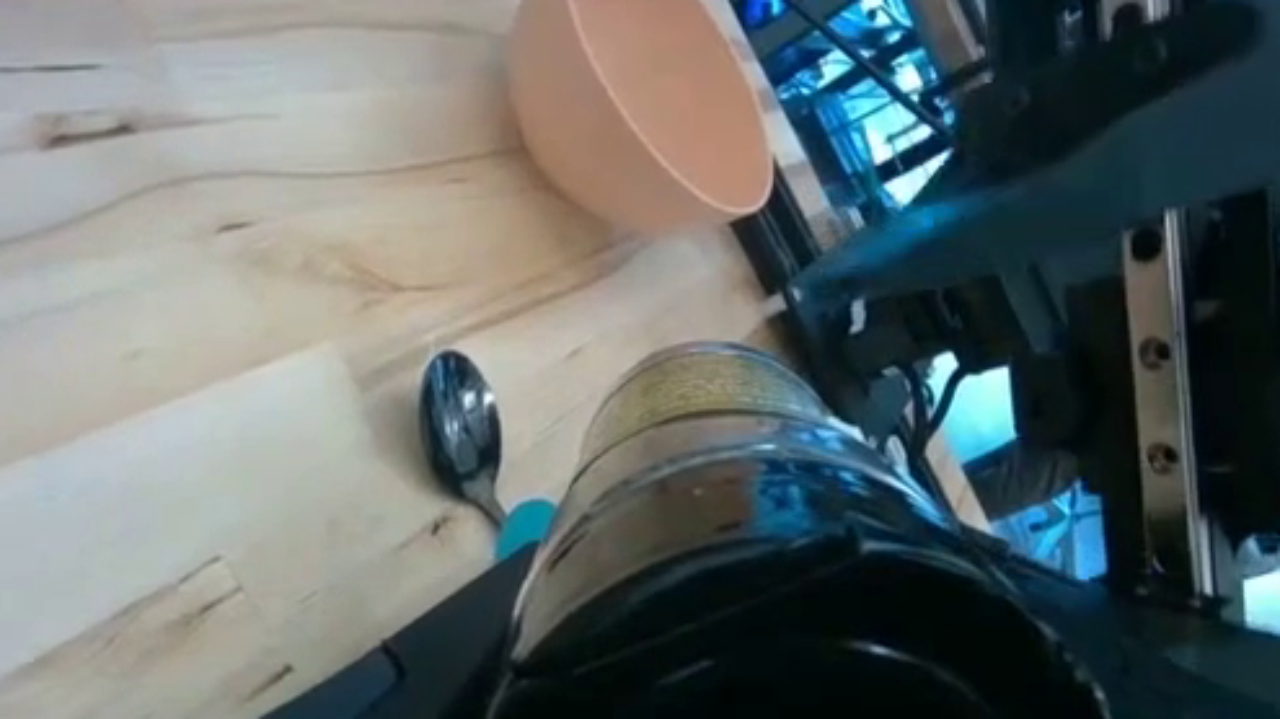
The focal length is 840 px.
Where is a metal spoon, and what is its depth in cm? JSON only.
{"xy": [456, 397], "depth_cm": 28.8}
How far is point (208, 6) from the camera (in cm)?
28.8
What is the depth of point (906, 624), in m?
0.063
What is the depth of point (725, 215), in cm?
38.6
